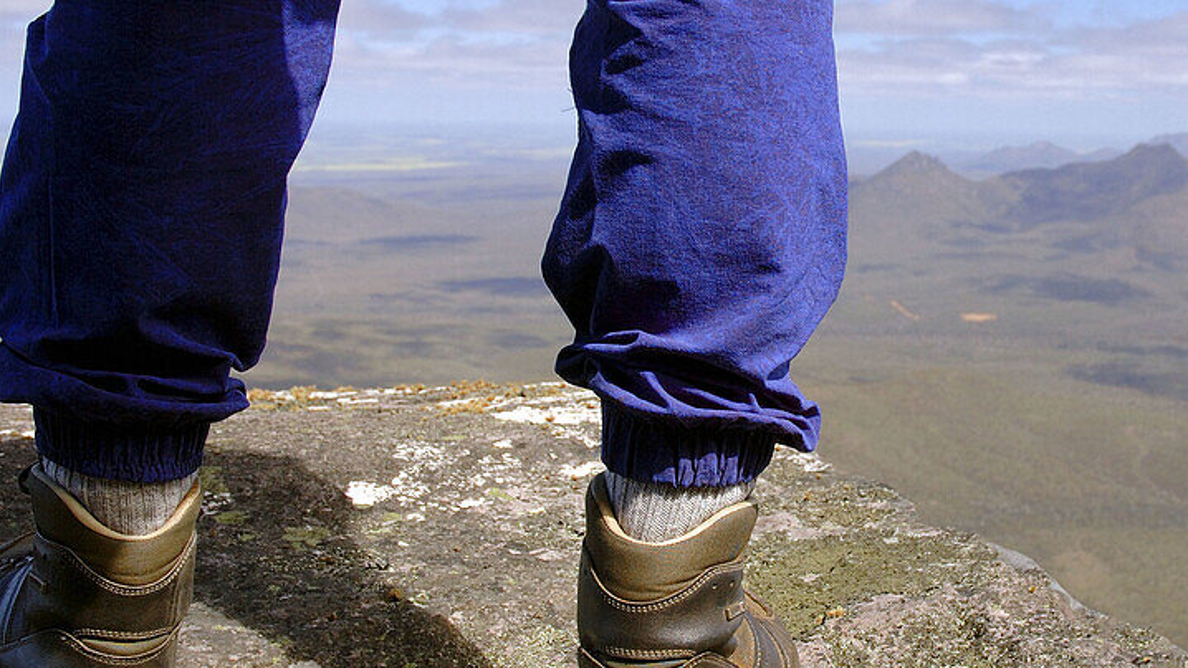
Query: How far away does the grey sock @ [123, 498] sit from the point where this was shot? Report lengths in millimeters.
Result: 849 mm, roughly.
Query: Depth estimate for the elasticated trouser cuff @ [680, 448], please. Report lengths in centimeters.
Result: Looks like 84.1 cm.
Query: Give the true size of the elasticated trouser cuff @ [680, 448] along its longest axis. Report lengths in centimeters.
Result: Somewhere around 9.0 cm.
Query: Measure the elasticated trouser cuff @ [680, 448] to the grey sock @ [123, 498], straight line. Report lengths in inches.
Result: Straight line: 11.9 in.
